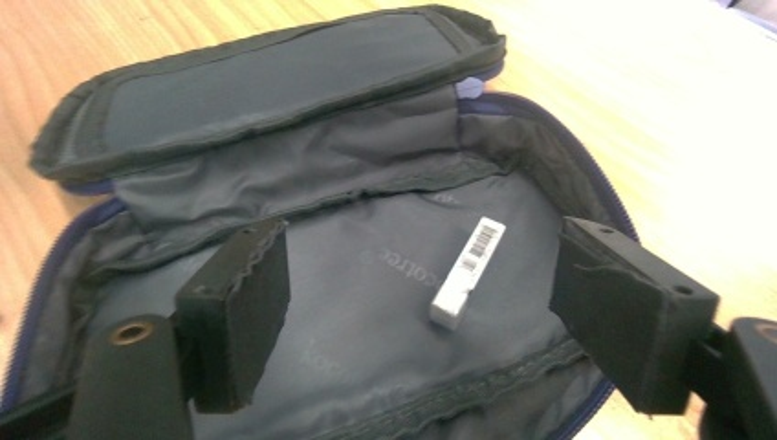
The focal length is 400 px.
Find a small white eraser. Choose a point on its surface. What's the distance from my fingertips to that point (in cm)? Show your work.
Where the fingertips would meet: at (419, 242), depth ≈ 11.2 cm
Small white eraser: at (446, 308), depth ≈ 14.2 cm
Ahead = object depth - fingertip depth = 14.2 - 11.2 = 3.0 cm
Right of the fingertips ≈ 1.2 cm
Down from the fingertips ≈ 2.5 cm
Straight-line distance = sqrt(ahead^2 + right^2 + down^2) = sqrt(3.0^2 + 1.2^2 + 2.5^2) = 4.1 cm
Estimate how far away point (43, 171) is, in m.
0.16
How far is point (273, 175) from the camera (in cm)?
18.0
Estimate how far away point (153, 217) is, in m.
0.17
